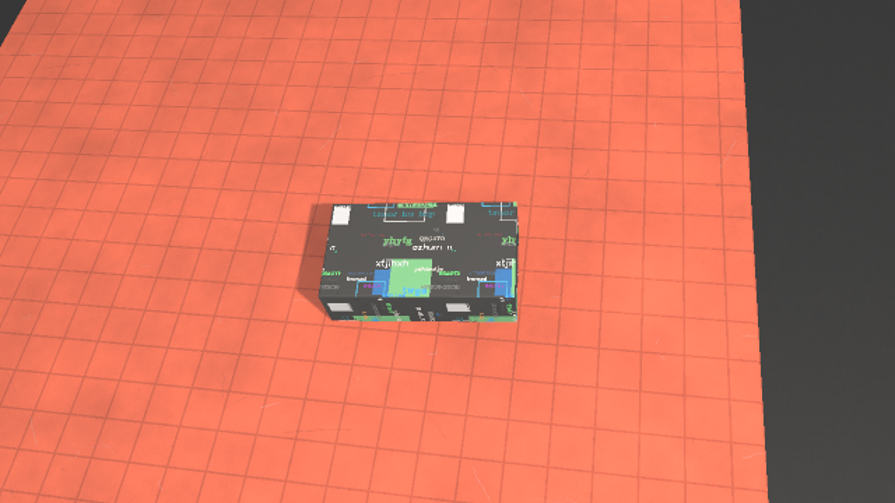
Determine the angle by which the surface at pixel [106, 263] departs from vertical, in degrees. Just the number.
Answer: 90
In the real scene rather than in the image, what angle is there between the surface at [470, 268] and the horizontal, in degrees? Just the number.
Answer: 0
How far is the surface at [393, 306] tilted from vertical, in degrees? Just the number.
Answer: 0
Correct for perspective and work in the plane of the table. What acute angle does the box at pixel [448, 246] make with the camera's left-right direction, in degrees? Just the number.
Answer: 4
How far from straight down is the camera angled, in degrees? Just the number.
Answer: 31
